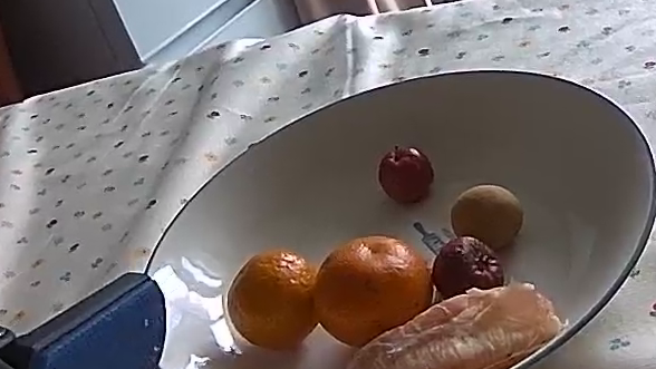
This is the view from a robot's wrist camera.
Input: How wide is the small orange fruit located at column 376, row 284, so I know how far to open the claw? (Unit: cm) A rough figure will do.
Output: My estimate is 4 centimeters.
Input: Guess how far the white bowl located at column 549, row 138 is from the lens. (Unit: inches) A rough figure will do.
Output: About 14 inches.
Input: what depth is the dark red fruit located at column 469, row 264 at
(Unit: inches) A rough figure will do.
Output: 12 inches from the camera.
